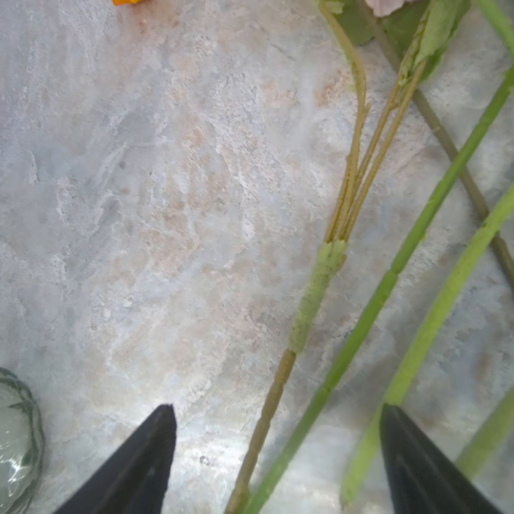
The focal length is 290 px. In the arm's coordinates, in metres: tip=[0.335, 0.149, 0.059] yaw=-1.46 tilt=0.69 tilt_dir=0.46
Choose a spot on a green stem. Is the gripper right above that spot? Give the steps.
Green stem: at (337, 369)
Spot straight below the gripper: (309, 386)
Error right in the image ≈ 0.014 m
Error up in the image ≈ 0.009 m
Image right, in the arm's axes = (cos(yaw), sin(yaw)) = (cos(-1.46), sin(-1.46)) = (0.111, -0.994)
Image up, in the arm's axes = (-sin(yaw), cos(yaw)) = (0.994, 0.111)
Move = error right · image right + error up · image up = 0.014 · (0.111, -0.994) + 0.009 · (0.994, 0.111) = (0.010, -0.013) m
New position = tip + move = (0.335, 0.149) + (0.010, -0.013) = (0.345, 0.136) m
Distance to move = √(0.010² + (-0.013)²) = 0.016 m
Lined up (within 0.02 m)? 0.016 < 0.02, so yes
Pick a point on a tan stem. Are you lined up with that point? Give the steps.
Tan stem: at (267, 413)
Spot straight below the gripper: (309, 386)
Error right in the image ≈ -0.021 m
Error up in the image ≈ -0.014 m
Image right, in the arm's axes = (cos(yaw), sin(yaw)) = (cos(-1.46), sin(-1.46)) = (0.111, -0.994)
Image up, in the arm's axes = (-sin(yaw), cos(yaw)) = (0.994, 0.111)
Move = error right · image right + error up · image up = -0.021 · (0.111, -0.994) + (-0.014) · (0.994, 0.111) = (-0.016, 0.019) m
New position = tip + move = (0.335, 0.149) + (-0.016, 0.019) = (0.319, 0.168) m
Distance to move = √((-0.016)² + 0.019²) = 0.025 m
Lined up (within 0.02 m)? 0.025 ≥ 0.02, so no
